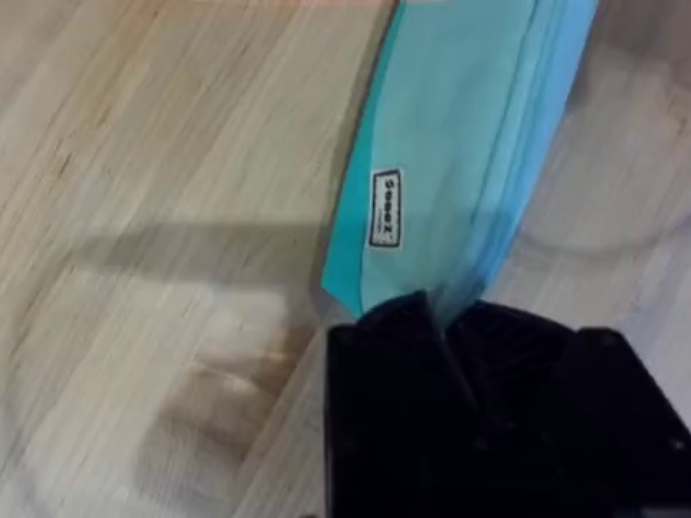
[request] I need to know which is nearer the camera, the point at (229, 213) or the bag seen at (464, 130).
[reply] The bag seen at (464, 130), by the look of it.
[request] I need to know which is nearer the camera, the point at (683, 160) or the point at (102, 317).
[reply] The point at (102, 317), by the look of it.
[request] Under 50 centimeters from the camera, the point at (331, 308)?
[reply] Yes
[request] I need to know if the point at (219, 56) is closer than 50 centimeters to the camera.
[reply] Yes
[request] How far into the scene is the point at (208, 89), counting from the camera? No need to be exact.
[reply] Around 26 centimeters.
